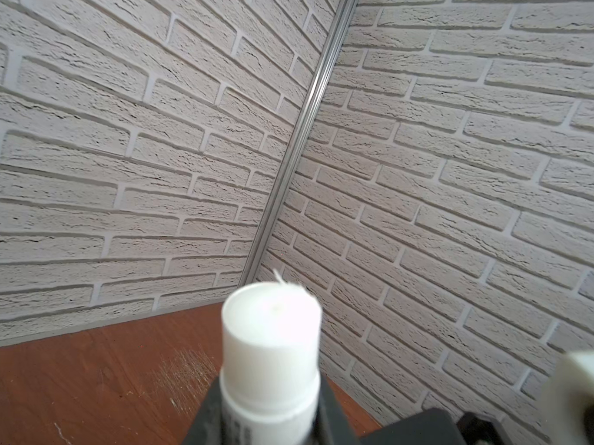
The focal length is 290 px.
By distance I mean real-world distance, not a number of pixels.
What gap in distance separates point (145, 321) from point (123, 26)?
50.1 centimetres

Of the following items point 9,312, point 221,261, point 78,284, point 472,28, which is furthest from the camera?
point 221,261

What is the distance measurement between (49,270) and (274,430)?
564 mm

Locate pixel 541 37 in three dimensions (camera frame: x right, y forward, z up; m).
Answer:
(0.422, 0.557, 0.303)

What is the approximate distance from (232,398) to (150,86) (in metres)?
0.534

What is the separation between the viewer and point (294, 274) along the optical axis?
0.810m

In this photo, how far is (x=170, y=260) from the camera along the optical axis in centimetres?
64.7

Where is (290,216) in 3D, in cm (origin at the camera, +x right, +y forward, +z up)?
(-2.3, 82.7, 1.4)

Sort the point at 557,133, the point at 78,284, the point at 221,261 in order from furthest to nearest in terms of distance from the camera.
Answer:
the point at 221,261
the point at 557,133
the point at 78,284

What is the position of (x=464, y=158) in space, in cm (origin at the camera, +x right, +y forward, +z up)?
(32.4, 61.3, 11.8)

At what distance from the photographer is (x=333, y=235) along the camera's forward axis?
756 mm

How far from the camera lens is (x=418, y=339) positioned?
25.39 inches

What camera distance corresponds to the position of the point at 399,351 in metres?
0.664

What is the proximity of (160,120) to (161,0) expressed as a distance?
0.172m

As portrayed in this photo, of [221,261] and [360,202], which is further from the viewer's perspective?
[221,261]

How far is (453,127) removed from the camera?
0.623 m

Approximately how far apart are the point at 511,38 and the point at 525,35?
0.79 inches

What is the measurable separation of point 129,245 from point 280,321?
589 mm

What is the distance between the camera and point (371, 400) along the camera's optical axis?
688 mm

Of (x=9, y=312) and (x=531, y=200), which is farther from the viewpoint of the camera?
(x=531, y=200)

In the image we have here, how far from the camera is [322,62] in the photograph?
0.771 metres

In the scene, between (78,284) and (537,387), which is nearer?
(78,284)

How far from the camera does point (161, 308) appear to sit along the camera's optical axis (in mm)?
673
